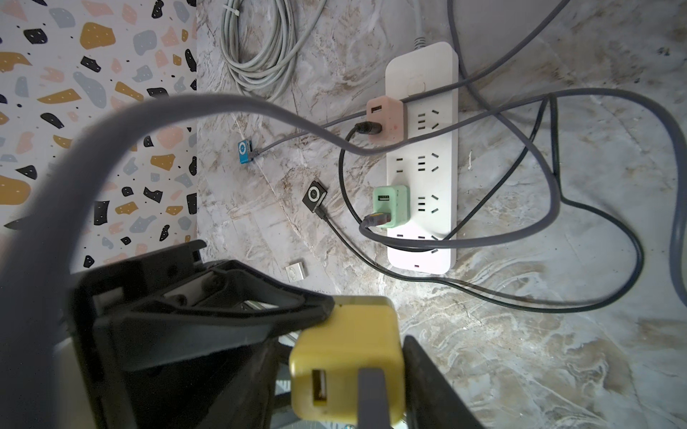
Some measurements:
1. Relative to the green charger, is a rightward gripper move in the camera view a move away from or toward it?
toward
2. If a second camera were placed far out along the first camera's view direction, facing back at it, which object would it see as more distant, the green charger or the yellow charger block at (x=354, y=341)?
the yellow charger block
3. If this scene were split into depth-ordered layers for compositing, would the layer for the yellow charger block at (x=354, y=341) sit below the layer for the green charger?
no
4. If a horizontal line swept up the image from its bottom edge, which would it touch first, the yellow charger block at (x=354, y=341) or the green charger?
the yellow charger block
